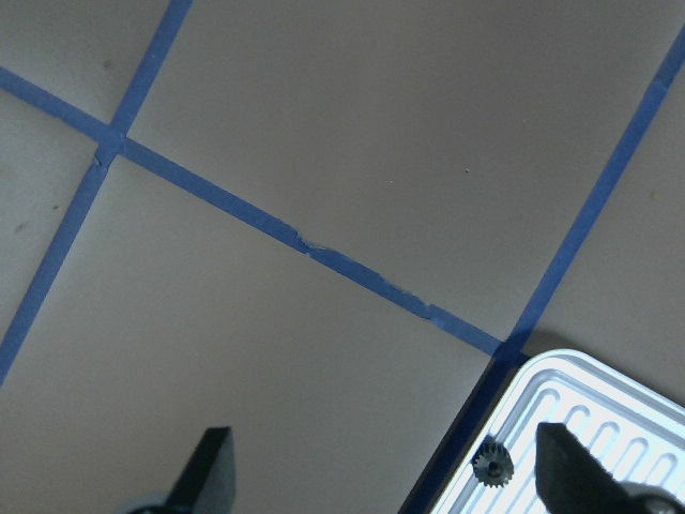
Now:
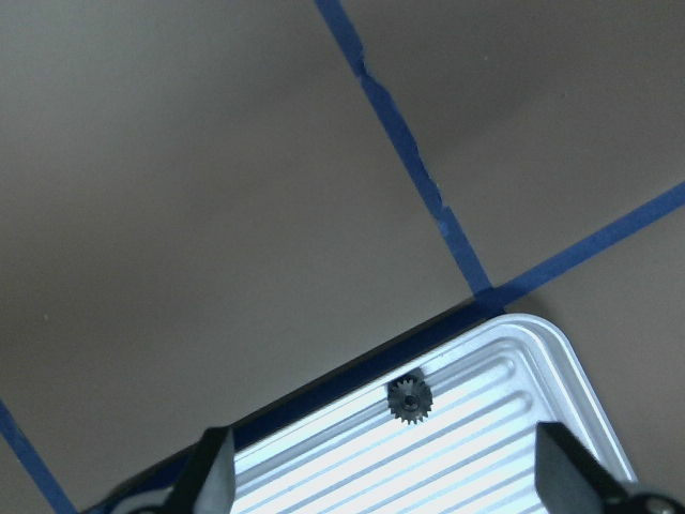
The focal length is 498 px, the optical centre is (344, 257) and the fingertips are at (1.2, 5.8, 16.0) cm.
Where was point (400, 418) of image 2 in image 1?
[493, 486]
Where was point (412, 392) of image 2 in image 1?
[491, 461]
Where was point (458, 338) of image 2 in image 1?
[503, 396]
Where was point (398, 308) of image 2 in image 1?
[442, 400]
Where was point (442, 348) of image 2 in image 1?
[496, 410]
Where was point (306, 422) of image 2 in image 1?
out of view
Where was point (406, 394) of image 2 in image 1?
[487, 463]
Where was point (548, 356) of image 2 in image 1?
[578, 367]
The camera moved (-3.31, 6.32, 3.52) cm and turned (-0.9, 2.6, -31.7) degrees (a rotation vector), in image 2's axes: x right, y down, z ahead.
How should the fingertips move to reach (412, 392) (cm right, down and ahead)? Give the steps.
In image 1: (491, 461)
Lens distortion: small
With the camera's turn undone = (491, 461) rotated by (0.9, -2.6, 31.7) degrees = (342, 491)
Parallax in y = 491 − 392 = 99 px
Pixels from centre = 491 − 257 = 234 px
Depth = (focal length × move down − pixels from centre × move ahead) ÷ parallax = (498 × 6.32 − 234 × 3.52) ÷ 99 = (3147.36 − 823.68) ÷ 99 = 2323.68 ÷ 99 = 23.5 cm
Right of the camera = (x − centre x) × depth ÷ focal length = (412 − 344) × 23.5 ÷ 498 = 3.2 cm
Down from the camera = (y − centre y) × depth ÷ focal length = (392 − 257) × 23.5 ÷ 498 = 6.4 cm
From the fingertips = (right, down, depth) − fingertips = (3.2, 6.4, 23.5) − (1.2, 5.8, 16.0) = (2.0, 0.6, 7.5) cm
Between the fingers? no
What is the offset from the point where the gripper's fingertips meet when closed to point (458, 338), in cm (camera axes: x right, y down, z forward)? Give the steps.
In image 1: (503, 396)
Lens distortion: small
With the camera's turn undone = (503, 396) rotated by (0.9, -2.6, 31.7) degrees = (386, 442)
Parallax in y = 442 − 338 = 104 px
Pixels from centre = 442 − 257 = 185 px
Depth = (focal length × move down − pixels from centre × move ahead) ÷ parallax = (498 × 6.32 − 185 × 3.52) ÷ 104 = (3147.36 − 651.2) ÷ 104 = 2496.16 ÷ 104 = 24.0 cm
Right of the camera = (x − centre x) × depth ÷ focal length = (458 − 344) × 24.0 ÷ 498 = 5.5 cm
Down from the camera = (y − centre y) × depth ÷ focal length = (338 − 257) × 24.0 ÷ 498 = 3.9 cm
From the fingertips = (right, down, depth) − fingertips = (5.5, 3.9, 24.0) − (1.2, 5.8, 16.0) = (4.3, -1.9, 8.0) cm
Between the fingers? no
